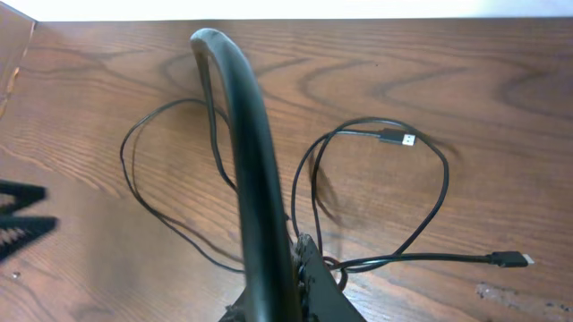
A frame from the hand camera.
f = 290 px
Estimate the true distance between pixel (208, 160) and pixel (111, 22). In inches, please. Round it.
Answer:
17
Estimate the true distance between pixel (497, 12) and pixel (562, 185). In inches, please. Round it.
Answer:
8
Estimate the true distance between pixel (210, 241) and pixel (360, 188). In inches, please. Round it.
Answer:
9
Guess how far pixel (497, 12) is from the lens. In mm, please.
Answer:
336
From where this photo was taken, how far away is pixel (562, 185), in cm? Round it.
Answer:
29
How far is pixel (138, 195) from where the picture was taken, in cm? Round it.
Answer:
51
